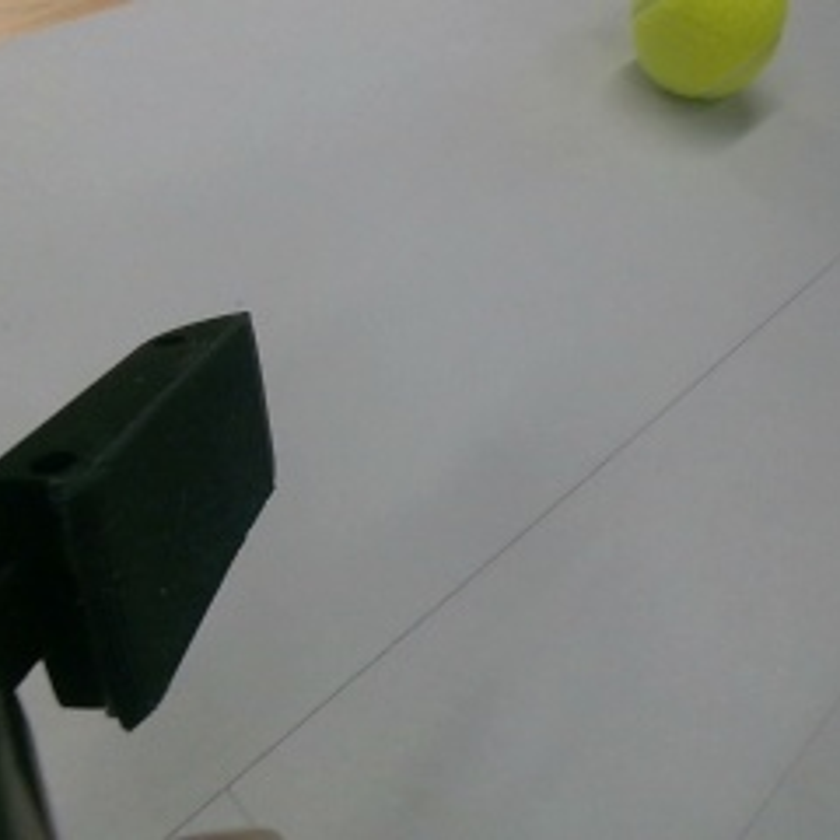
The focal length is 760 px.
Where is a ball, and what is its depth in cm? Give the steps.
Position in the image: (708, 40)
Edge pixels: (635, 50), (775, 50)
Span in pixels = 775 - 635 = 140 px
Actual span ≈ 5.9 cm
Depth = focal length × actual span / span in pixels = 760 × 5.9 / 140 = 32.0 cm
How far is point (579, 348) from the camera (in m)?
0.255
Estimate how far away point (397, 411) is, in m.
0.229
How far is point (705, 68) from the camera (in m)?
0.316
